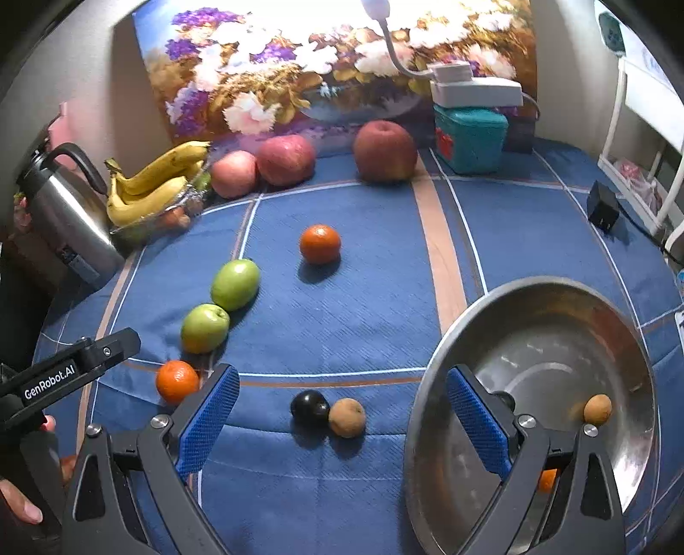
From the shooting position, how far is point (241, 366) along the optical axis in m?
0.20

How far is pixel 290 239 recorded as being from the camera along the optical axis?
26.2 cm

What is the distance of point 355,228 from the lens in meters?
0.25

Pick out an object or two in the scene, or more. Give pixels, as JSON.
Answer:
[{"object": "beige wall", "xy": [115, 98]}]

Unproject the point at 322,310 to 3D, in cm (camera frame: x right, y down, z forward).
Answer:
(-1.4, 1.4, 21.2)

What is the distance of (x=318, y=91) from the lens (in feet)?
0.89

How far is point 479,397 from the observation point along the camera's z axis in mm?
81

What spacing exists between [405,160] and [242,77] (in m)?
0.26

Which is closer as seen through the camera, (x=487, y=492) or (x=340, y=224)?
(x=487, y=492)

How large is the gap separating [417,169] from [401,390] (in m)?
0.26

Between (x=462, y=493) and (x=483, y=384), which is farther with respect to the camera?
(x=483, y=384)

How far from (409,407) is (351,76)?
14.72 inches

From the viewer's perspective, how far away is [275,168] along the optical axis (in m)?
0.29

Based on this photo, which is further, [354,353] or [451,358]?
[354,353]

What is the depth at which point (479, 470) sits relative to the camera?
0.13m

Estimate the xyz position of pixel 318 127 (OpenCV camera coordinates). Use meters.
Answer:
(-0.032, -0.233, 0.315)

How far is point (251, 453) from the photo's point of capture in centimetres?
15.8

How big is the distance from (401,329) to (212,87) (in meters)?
0.40
